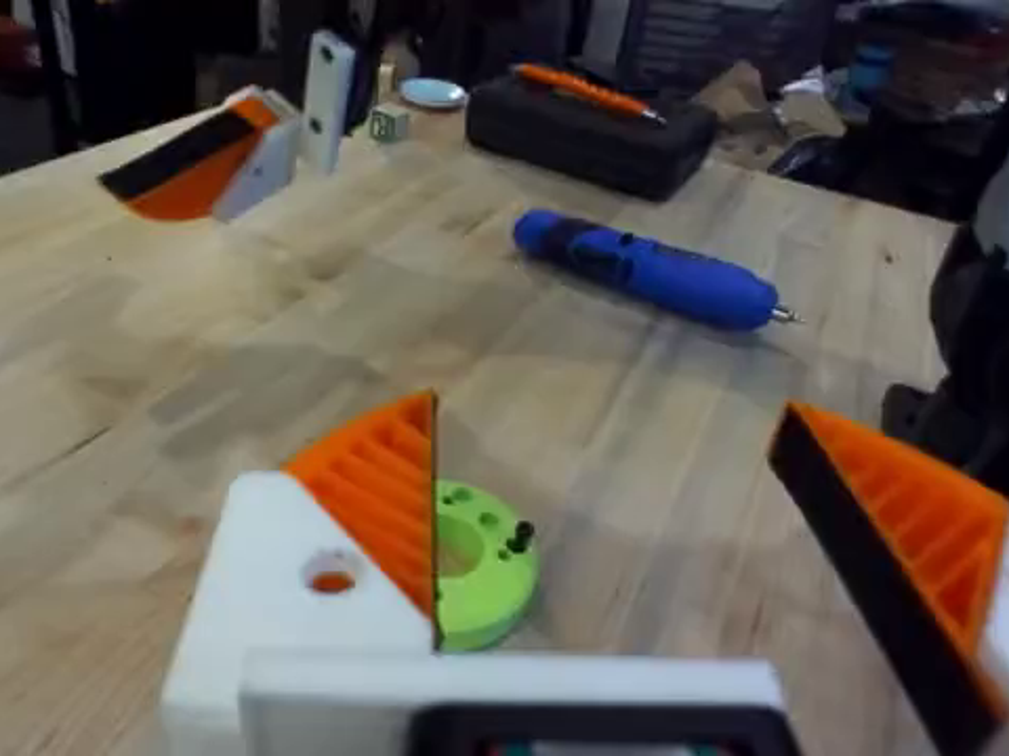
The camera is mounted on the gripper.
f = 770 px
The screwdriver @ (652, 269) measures 0.047 m across.
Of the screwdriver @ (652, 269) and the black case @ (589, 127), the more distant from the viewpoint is the black case.
